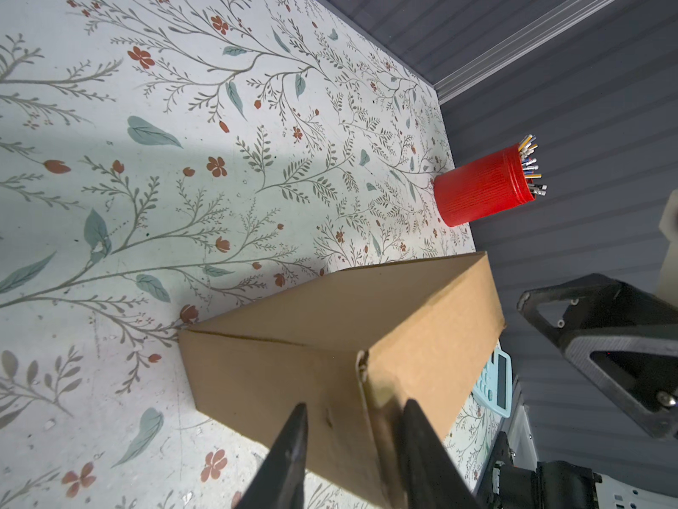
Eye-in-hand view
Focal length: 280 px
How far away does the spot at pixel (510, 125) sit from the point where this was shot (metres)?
0.667m
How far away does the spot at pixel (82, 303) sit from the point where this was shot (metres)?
0.163m
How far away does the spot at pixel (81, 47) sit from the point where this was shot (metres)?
0.187m
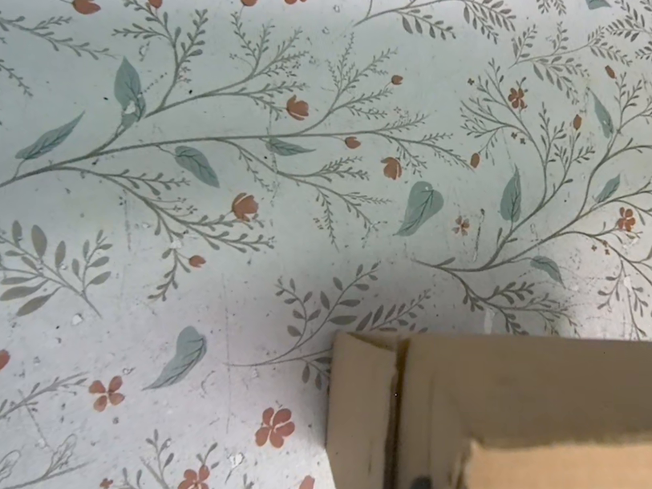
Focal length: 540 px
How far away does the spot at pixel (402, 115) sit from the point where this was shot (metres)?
0.289m
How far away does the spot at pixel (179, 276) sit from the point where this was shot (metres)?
0.253m
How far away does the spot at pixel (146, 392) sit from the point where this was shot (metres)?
0.245m
